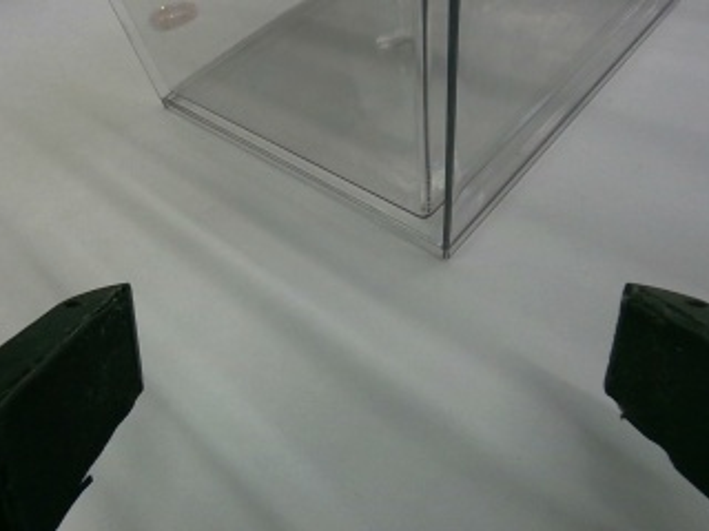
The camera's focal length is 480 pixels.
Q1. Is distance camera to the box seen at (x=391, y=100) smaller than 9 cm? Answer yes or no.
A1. no

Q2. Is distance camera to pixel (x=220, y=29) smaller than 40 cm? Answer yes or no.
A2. yes

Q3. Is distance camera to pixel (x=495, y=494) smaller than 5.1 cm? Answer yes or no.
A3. no

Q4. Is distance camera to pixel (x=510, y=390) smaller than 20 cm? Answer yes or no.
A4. yes

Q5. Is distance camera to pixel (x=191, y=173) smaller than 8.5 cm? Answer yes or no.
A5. no

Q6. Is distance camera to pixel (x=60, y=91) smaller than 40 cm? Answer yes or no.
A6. yes

